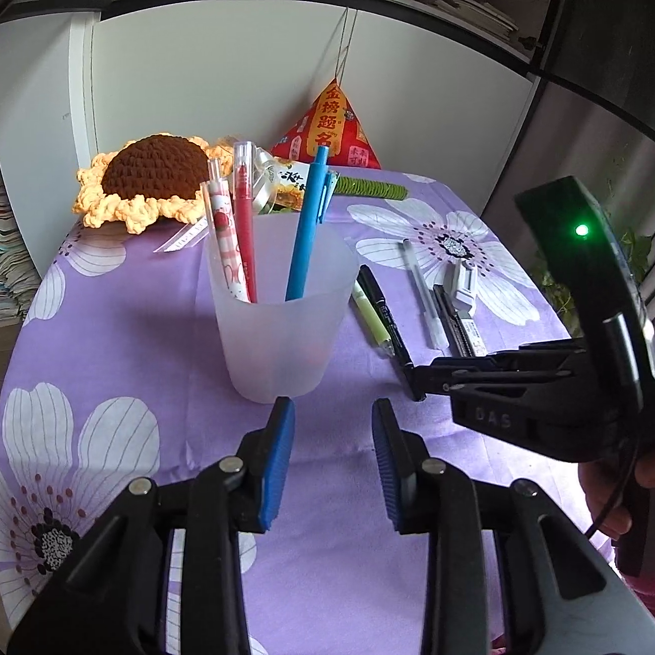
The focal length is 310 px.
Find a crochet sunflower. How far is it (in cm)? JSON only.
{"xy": [153, 178], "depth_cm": 24.0}
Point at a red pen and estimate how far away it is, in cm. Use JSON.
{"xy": [243, 148], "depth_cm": 13.2}
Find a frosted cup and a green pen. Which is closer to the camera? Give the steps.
Frosted cup: pixel (276, 344), depth ≈ 14.4 cm
Green pen: pixel (375, 324), depth ≈ 24.4 cm
Depths: 14.4 < 24.4
Closer: frosted cup
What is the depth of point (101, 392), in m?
0.17
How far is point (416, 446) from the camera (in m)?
0.09
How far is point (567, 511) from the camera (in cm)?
16.7
